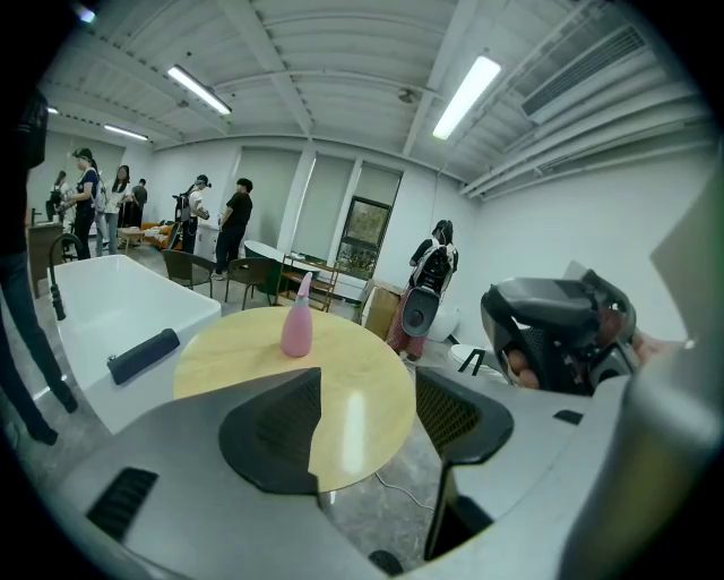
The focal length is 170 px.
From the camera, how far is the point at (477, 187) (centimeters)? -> About 222.4 cm
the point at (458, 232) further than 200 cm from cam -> Yes
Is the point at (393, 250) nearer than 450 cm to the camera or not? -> Yes
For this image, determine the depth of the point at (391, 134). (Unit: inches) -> About 79.4 in
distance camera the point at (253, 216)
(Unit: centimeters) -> About 274.4 cm
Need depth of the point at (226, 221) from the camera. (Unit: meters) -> About 1.898 m
